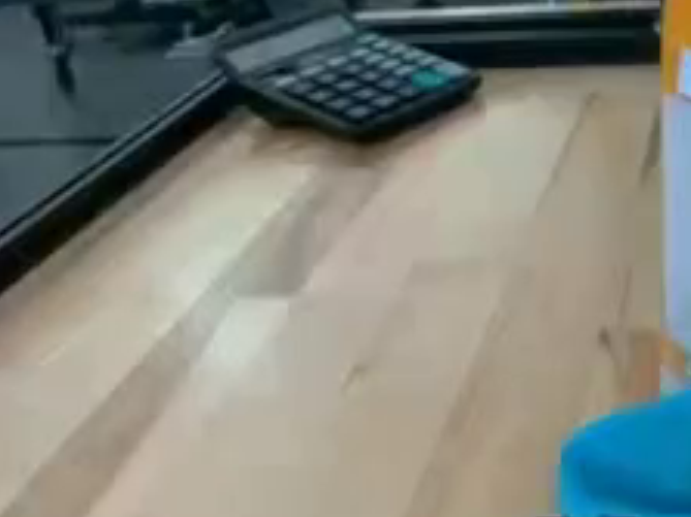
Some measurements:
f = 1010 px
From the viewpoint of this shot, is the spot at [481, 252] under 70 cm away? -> yes
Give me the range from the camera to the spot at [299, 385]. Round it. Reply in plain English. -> Its depth is about 40 cm.
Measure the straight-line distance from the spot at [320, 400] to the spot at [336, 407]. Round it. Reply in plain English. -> I get 1 cm.
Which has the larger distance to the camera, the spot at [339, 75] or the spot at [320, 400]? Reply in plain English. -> The more distant is the spot at [339, 75].
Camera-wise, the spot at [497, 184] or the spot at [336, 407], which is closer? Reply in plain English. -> It looks like the spot at [336, 407] is nearer.
